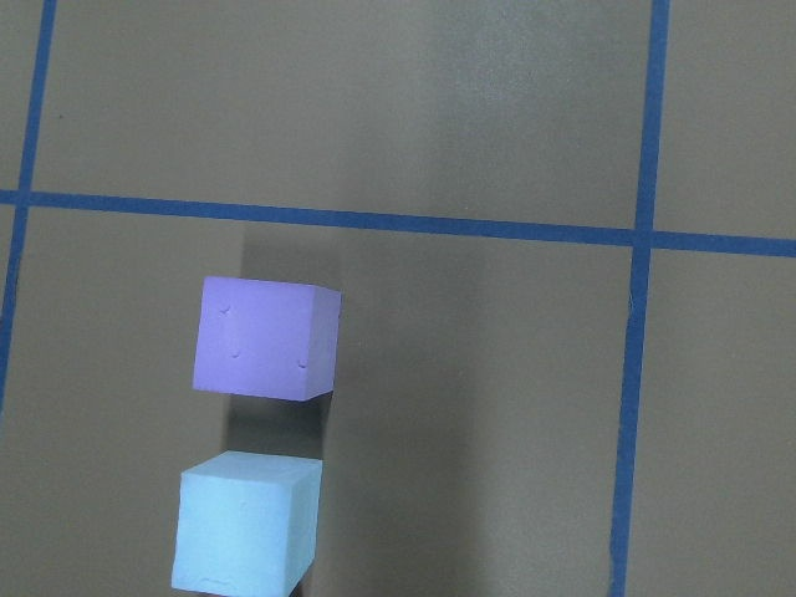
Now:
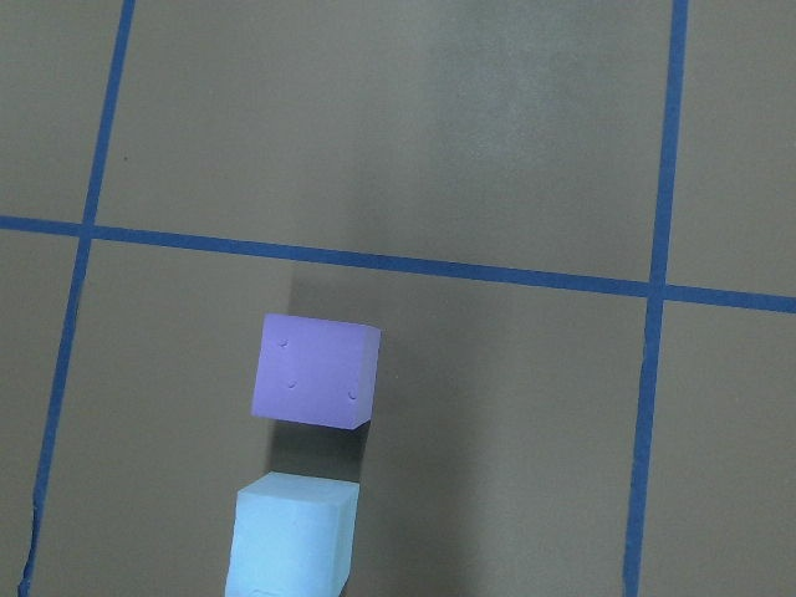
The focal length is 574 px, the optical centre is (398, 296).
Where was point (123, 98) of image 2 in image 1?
[56, 51]
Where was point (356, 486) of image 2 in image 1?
[317, 464]
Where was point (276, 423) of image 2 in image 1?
[231, 399]
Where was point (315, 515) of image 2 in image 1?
[265, 496]
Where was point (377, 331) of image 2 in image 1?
[335, 294]
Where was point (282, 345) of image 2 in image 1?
[225, 310]
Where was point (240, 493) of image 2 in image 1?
[184, 474]
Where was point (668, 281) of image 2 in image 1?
[655, 227]
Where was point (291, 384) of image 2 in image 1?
[235, 354]
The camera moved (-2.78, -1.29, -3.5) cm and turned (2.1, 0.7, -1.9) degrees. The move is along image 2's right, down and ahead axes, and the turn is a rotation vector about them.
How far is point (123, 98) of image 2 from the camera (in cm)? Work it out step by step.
Same point in image 1: (56, 51)
Lens distortion: small
Without the rotation = (56, 51) rotated by (-2.1, -0.7, 1.9) degrees = (60, 63)
Parallax in x = 60 - 123 = -63 px
Pixels from centre = 60 - 398 = -338 px
Depth = (focal length * move right - pixels from centre * move ahead) / parallax = (574 * (-2.78) - (-338) * (-3.5)) / (-63) = (-1595.72 - 1183) / (-63) = -2778.72 / (-63) = 44.1 cm
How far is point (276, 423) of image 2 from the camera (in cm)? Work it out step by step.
Same point in image 1: (231, 399)
Lens distortion: small
Without the rotation = (231, 399) rotated by (-2.1, -0.7, 1.9) degrees = (218, 415)
Parallax in x = 218 - 276 = -58 px
Pixels from centre = 218 - 398 = -180 px
Depth = (focal length * move right - pixels from centre * move ahead) / parallax = (574 * (-2.78) - (-180) * (-3.5)) / (-58) = (-1595.72 - 630) / (-58) = -2225.72 / (-58) = 38.4 cm
